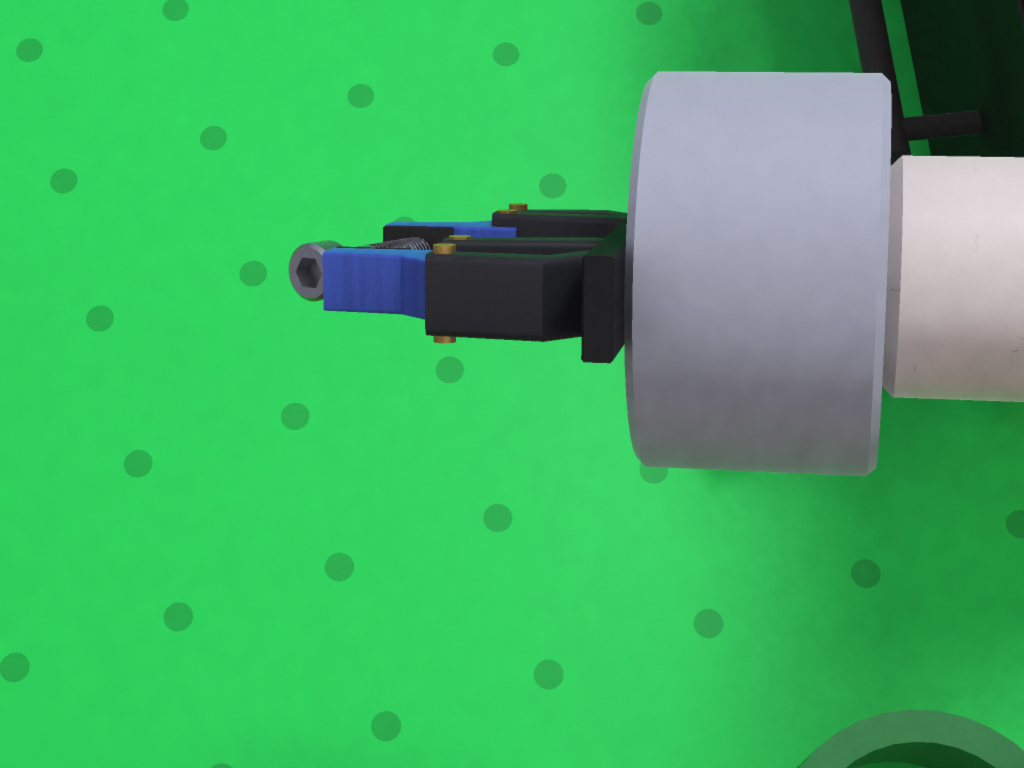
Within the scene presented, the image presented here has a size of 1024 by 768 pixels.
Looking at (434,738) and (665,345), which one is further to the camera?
(434,738)

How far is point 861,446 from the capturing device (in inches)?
14.49

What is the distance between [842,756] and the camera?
58.1 centimetres

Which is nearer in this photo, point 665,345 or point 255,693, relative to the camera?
point 665,345

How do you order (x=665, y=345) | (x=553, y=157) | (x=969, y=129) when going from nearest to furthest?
(x=665, y=345) → (x=969, y=129) → (x=553, y=157)

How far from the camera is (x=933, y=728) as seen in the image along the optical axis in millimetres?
584

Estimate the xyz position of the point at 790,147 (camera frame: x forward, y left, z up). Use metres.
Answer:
(0.358, -0.053, 0.045)

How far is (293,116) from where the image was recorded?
70.8 centimetres

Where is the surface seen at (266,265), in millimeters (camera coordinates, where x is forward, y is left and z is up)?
(688, 91, 44)

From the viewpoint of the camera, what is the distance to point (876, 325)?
1.151 ft

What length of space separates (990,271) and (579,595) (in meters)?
0.31

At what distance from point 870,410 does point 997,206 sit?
0.157ft

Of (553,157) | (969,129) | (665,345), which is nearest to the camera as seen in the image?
(665,345)

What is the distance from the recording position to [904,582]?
648 millimetres

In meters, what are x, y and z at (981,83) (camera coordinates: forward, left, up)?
(0.619, -0.156, 0.100)

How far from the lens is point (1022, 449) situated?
663 millimetres

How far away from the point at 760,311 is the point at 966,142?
318 millimetres

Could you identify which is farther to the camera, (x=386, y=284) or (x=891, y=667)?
(x=891, y=667)

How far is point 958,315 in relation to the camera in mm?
364

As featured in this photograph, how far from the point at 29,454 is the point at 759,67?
0.31 metres

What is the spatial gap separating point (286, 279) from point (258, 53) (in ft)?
0.31

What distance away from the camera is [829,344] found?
1.159ft
